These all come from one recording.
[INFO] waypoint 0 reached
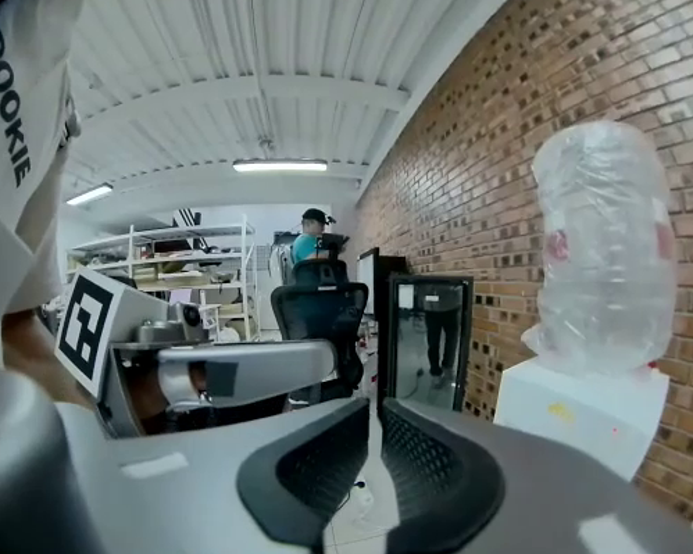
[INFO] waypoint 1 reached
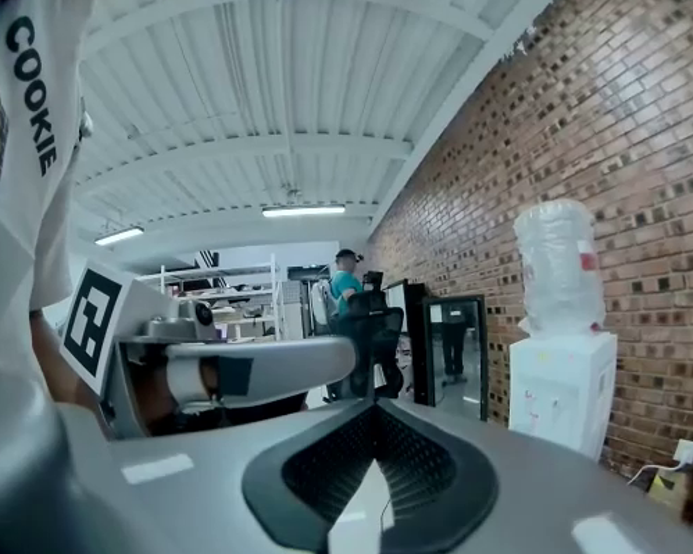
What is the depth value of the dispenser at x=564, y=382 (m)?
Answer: 0.34 meters
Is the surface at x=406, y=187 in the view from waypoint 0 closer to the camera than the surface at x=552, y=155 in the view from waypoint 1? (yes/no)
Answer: no
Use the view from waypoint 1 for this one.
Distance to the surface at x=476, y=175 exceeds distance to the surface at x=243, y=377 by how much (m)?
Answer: 1.06 meters
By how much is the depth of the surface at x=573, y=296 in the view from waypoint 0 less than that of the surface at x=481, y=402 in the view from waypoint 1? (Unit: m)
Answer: 0.73 meters
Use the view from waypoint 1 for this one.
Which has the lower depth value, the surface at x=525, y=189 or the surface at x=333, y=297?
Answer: the surface at x=525, y=189
